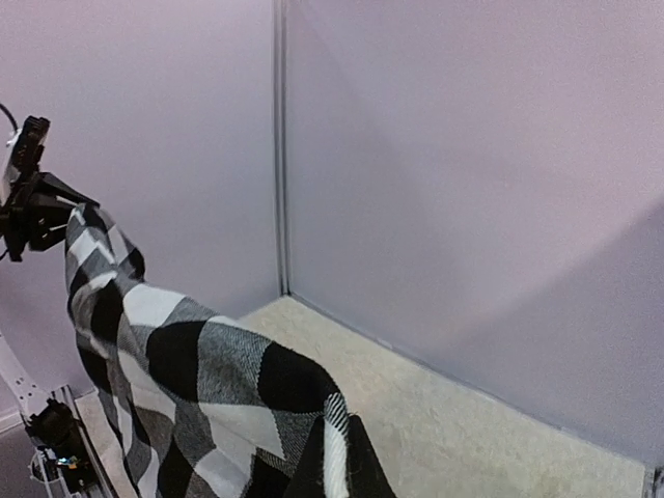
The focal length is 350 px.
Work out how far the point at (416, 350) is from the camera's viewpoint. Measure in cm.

84.7

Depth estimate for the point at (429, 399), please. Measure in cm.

71.6

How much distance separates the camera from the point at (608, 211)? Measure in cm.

46.2

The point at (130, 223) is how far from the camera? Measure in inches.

27.8

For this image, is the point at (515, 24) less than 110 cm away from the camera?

Yes

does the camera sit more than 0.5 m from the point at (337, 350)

Yes

